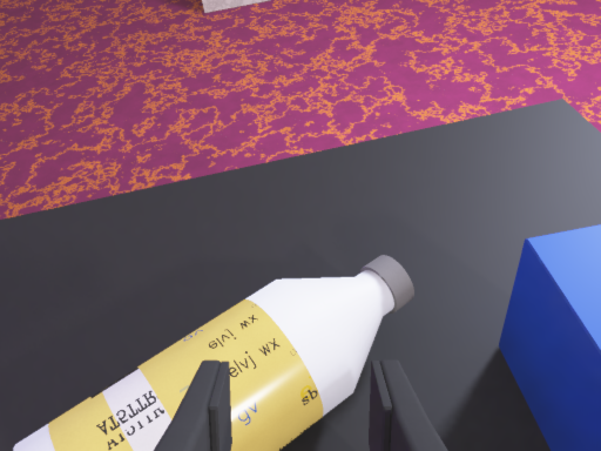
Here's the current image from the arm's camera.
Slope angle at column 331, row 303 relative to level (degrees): 33 deg
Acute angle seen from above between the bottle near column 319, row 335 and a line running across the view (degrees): 37 deg
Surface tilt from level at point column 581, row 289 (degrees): 0 deg
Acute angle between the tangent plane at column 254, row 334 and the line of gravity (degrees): 86 deg
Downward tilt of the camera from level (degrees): 43 deg
